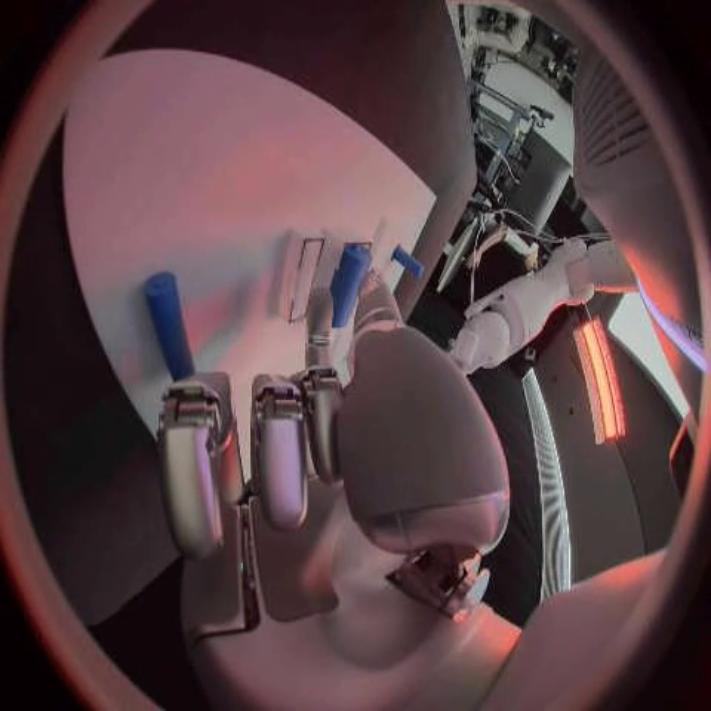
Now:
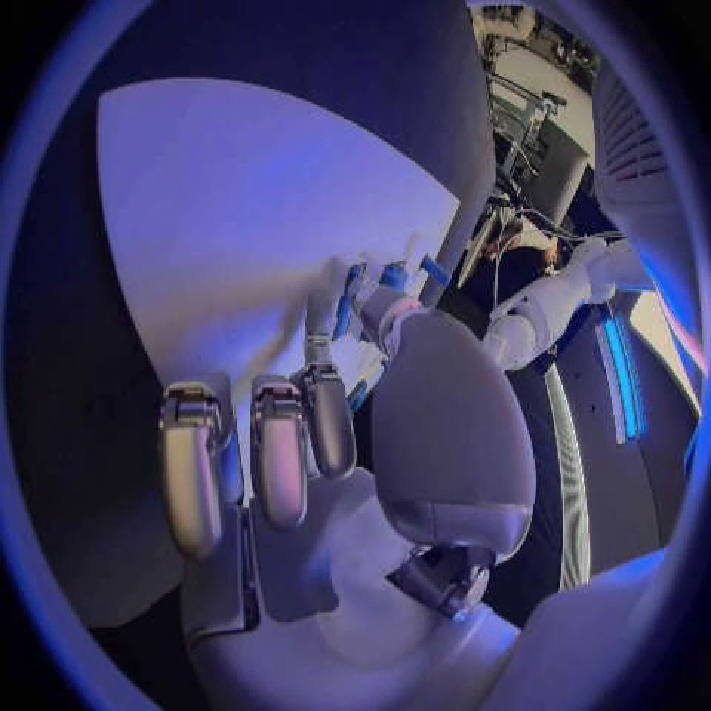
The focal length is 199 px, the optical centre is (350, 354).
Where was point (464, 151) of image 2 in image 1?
[441, 145]
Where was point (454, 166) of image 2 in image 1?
[429, 158]
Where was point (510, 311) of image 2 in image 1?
[485, 309]
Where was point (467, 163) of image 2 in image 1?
[444, 158]
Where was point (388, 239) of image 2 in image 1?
[355, 221]
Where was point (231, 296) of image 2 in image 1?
[180, 260]
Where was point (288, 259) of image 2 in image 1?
[240, 227]
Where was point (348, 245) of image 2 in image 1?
[309, 220]
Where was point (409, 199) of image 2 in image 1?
[378, 182]
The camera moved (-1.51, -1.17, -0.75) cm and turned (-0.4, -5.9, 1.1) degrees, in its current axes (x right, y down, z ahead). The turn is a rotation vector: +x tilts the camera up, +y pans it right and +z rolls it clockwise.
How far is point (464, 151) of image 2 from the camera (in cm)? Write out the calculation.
Same point in image 1: (441, 145)
Lens distortion: too large to triangulate
Depth ≈ 18.7 cm
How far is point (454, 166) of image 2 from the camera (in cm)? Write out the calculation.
Same point in image 1: (429, 158)
Lens distortion: too large to triangulate
Depth ≈ 18.7 cm
